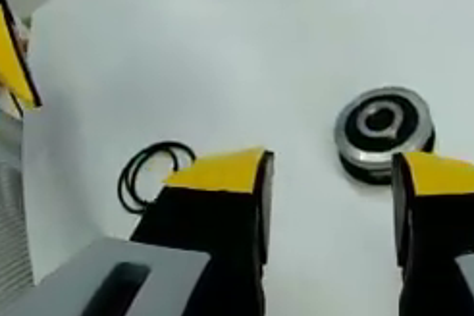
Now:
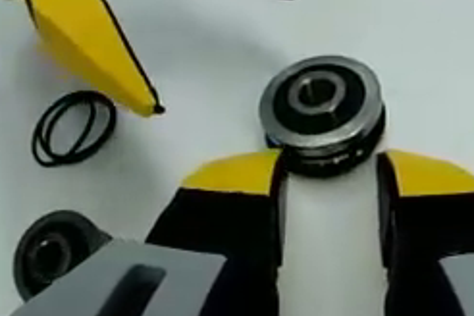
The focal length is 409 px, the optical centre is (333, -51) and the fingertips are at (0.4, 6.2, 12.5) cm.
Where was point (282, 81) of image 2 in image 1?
[350, 111]
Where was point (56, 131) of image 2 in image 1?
[141, 180]
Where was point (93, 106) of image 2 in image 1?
[173, 154]
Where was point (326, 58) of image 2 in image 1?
[383, 90]
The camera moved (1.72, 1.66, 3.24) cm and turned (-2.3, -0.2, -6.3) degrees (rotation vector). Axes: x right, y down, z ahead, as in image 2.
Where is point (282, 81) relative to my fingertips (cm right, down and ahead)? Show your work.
In image 1: (350, 111)
Lens distortion: small
With the camera's turn undone = (350, 111) rotated by (2.3, 0.2, 6.3) degrees = (334, 93)
Parallax in x = 334 - 282 = 52 px
Pixels from centre = 334 - 333 = 1 px
Depth = (focal length * move right - pixels from centre * move ahead) / parallax = (409 * 1.72 - 1 * 3.24) / 52 = (703.48 - 3.24) / 52 = 700.24 / 52 = 13.5 cm
Right of the camera: about -1.8 cm
Down from the camera: about 4.5 cm
From the fingertips = (right, down, depth) - fingertips = (-1.8, 4.5, 13.5) - (0.4, 6.2, 12.5) = (-2.2, -1.7, 1.0) cm
Would the fingertips close on that exact spot? maybe
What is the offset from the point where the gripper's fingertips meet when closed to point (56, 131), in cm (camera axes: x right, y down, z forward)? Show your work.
In image 1: (141, 180)
Lens distortion: too large to triangulate
Estimated depth: about 14.8 cm
Right of the camera: about -13.2 cm
Down from the camera: about 8.7 cm
From the fingertips = (right, down, depth) - fingertips = (-13.2, 8.7, 14.8) - (0.4, 6.2, 12.5) = (-13.6, 2.5, 2.3) cm
Would the fingertips close on that exact spot? no
